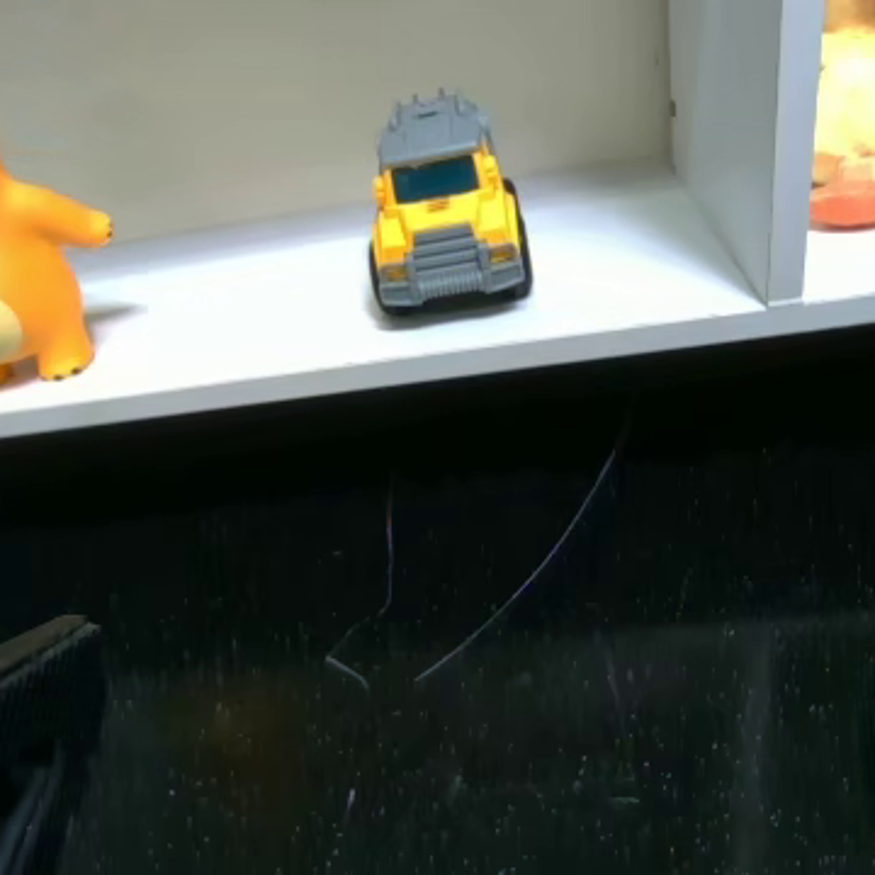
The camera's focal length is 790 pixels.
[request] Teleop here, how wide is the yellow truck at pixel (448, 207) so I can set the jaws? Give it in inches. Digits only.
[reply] 2.3
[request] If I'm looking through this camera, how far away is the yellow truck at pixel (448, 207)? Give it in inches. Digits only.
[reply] 12.1
